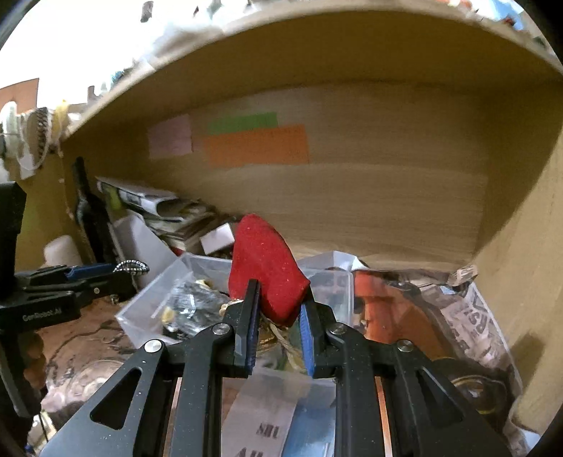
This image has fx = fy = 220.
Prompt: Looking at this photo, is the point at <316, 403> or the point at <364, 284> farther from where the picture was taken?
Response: The point at <364, 284>

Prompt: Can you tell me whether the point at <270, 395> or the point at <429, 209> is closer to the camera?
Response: The point at <270, 395>

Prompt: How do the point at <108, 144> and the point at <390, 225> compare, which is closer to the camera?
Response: The point at <390, 225>

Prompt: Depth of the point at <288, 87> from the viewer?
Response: 30.2 centimeters

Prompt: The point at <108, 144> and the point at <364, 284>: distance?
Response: 64.4 centimeters

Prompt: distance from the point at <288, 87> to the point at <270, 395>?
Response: 41.4 centimeters

